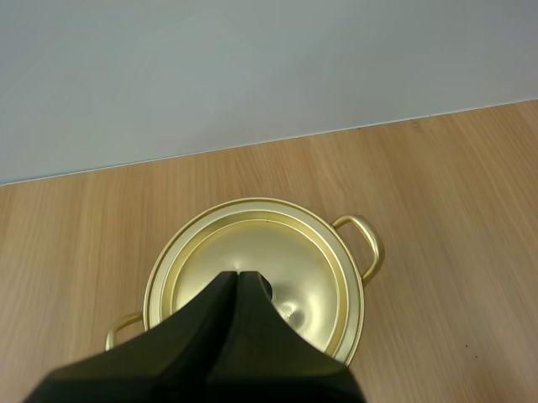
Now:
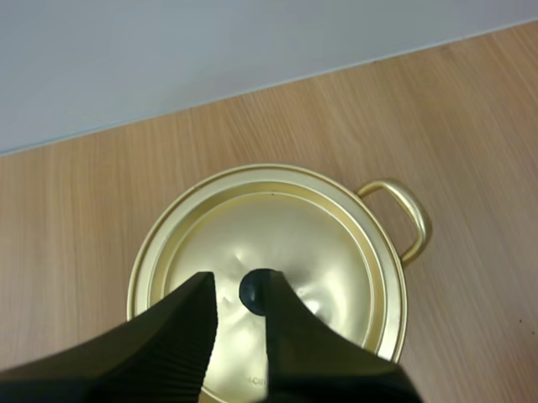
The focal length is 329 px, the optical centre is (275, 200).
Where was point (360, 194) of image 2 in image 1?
[334, 225]
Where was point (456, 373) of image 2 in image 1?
[410, 386]
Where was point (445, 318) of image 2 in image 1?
[403, 339]
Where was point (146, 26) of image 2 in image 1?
[184, 90]
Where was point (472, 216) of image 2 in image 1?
[430, 255]
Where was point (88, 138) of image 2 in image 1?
[121, 170]
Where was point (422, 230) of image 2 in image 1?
[376, 253]
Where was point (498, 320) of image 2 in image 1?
[448, 343]
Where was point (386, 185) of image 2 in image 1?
[353, 218]
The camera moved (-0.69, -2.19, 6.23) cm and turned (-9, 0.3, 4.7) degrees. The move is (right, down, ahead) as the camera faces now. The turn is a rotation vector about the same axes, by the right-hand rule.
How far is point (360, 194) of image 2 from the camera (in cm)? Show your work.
Match in image 1: (334, 225)
Lens distortion: small
Corrected for the turn = (334, 225) rotated by (9, -0.3, -4.7) degrees = (332, 168)
Parallax in x = 332 - 360 = -28 px
Pixels from centre = 332 - 275 = 57 px
Depth = (focal length × move right - pixels from centre × move ahead) / parallax = (329 × (-0.69) - 57 × 6.23) / (-28) = (-227.01 - 355.11) / (-28) = -582.12 / (-28) = 20.8 cm
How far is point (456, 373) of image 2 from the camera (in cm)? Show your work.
Match in image 1: (410, 386)
Lens distortion: small
Corrected for the turn = (410, 386) rotated by (9, -0.3, -4.7) degrees = (411, 312)
Parallax in y = 312 - 373 = -61 px
Pixels from centre = 312 - 200 = 112 px
Depth = (focal length × move down - pixels from centre × move ahead) / parallax = (329 × (-2.19) - 112 × 6.23) / (-61) = (-720.51 - 697.76) / (-61) = -1418.27 / (-61) = 23.3 cm
